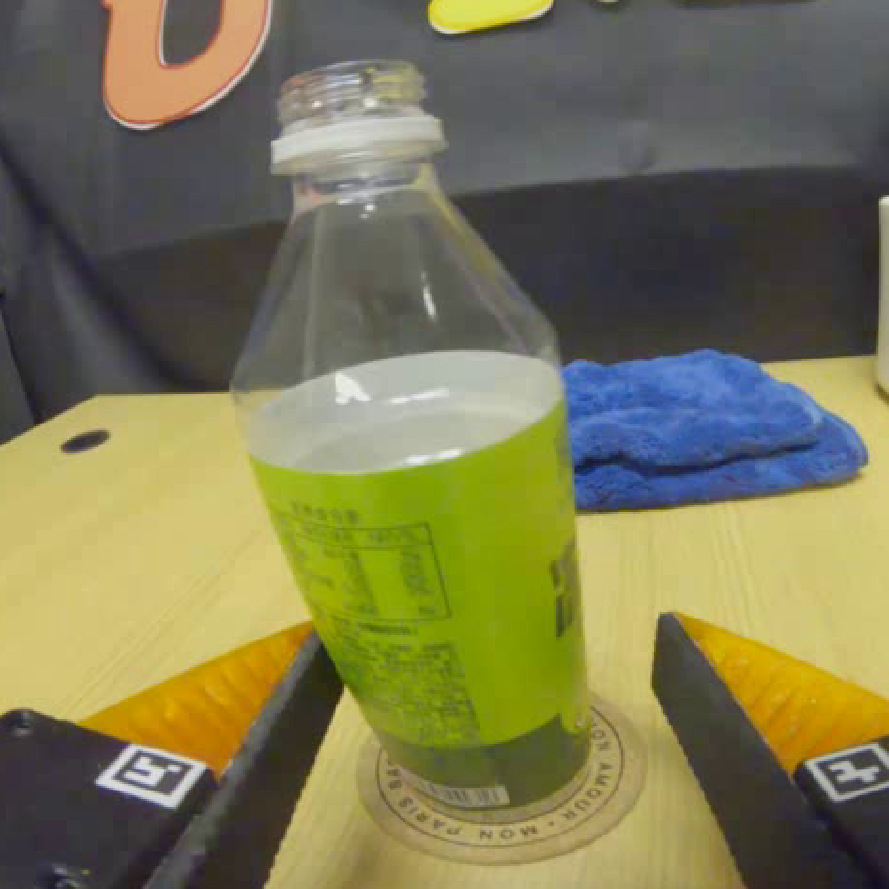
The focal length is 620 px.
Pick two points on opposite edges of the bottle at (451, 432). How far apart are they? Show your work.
True size ≈ 5.5 cm
Opposite edges: (254, 462), (564, 415)
Size in the image = √((564 − 254)² + (462 − 415)²) = 314 px
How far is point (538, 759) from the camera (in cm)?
12.1
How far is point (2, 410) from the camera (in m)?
0.727
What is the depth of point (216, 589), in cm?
26.3
